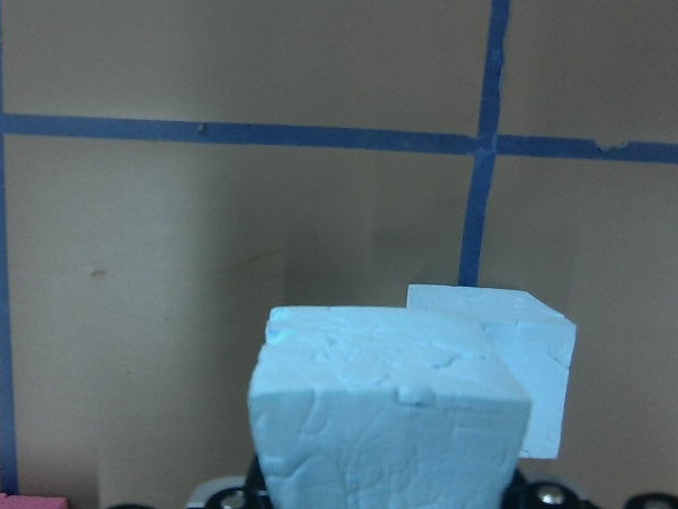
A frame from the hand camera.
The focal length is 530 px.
Q: At which pixel can you see the held block, and how far away, in cm?
A: (x=386, y=426), 12 centimeters
Q: How far into the scene is the point at (x=601, y=207), counting from the camera? Roughly is fine. Reply in plain English.
A: The z-distance from the camera to the point at (x=601, y=207) is 27 centimeters.
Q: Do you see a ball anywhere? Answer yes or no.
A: No
